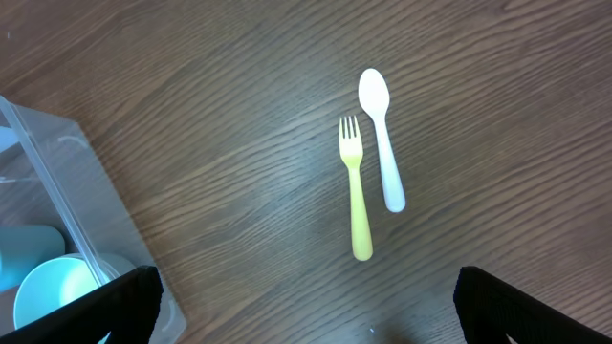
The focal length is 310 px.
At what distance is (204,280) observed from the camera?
372 mm

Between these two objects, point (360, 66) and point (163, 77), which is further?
point (163, 77)

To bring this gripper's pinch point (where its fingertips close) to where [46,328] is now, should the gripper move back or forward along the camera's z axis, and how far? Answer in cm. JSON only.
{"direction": "back", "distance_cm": 3.6}

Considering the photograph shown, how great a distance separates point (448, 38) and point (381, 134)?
13.2 centimetres

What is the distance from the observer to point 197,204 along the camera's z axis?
37.3 cm

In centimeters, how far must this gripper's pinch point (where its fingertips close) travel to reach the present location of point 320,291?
28.5

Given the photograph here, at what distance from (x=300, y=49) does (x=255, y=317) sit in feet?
1.052

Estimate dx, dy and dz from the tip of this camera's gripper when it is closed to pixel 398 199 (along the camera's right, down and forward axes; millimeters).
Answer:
(105, -3, 248)

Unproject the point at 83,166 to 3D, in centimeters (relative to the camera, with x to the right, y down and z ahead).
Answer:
(-24.8, -0.4, 34.8)

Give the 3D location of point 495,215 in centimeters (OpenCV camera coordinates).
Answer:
(21.2, 5.0, 34.0)

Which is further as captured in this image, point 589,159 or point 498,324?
point 589,159

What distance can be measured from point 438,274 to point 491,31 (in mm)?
278

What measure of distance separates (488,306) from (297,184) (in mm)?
289

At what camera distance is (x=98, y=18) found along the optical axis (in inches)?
15.18

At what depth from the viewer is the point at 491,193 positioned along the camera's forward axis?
34.1 centimetres

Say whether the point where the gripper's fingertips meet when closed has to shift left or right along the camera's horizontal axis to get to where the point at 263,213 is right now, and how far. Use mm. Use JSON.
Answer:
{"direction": "left", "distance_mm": 47}

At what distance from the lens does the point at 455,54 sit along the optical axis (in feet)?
1.130

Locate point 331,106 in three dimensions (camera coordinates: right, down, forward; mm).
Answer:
(32, -74, 358)

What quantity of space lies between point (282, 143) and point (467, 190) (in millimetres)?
214

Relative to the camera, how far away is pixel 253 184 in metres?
0.366

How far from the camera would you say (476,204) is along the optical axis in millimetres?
342

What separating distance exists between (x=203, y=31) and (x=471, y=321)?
39.3 centimetres

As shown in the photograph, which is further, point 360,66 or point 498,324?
point 360,66

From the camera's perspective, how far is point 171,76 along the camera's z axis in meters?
0.376

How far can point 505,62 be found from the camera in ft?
1.114
